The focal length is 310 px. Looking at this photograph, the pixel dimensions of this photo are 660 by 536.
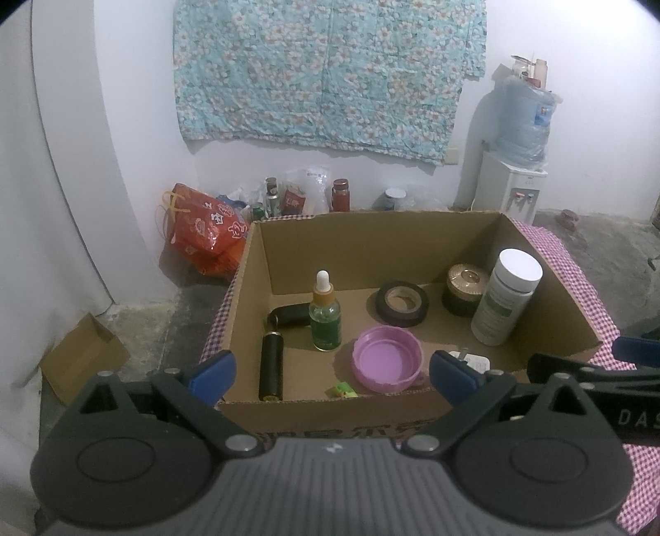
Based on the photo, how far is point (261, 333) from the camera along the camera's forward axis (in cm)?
36.2

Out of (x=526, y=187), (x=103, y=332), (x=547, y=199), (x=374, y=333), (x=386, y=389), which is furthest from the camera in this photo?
(x=547, y=199)

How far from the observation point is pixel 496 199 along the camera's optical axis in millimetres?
1355

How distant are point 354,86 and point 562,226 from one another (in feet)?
4.835

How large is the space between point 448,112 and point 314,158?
2.263 feet

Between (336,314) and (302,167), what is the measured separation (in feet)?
4.093

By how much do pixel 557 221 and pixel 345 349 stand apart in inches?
74.40

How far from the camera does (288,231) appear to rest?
1.231ft

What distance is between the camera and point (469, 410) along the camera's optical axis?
69 mm

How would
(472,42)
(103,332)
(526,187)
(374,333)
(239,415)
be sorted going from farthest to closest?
(526,187), (472,42), (103,332), (374,333), (239,415)

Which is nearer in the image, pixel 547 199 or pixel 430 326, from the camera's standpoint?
pixel 430 326

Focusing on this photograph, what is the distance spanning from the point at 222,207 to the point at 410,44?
1083 millimetres

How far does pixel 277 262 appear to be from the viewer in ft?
1.332

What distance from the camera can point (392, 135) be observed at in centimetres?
133.3

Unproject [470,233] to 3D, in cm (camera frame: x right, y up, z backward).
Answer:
(18.8, 6.2, -39.1)

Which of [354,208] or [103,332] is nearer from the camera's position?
[103,332]

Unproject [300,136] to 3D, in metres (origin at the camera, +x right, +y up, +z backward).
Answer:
(-0.143, 0.652, -1.315)

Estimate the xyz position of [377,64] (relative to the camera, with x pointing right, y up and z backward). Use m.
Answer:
(0.199, 0.932, -1.109)

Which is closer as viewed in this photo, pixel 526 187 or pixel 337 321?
pixel 337 321

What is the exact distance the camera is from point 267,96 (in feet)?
3.840

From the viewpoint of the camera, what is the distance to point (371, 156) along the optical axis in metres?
1.414

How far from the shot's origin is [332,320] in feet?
1.115

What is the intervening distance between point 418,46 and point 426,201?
30.51 inches
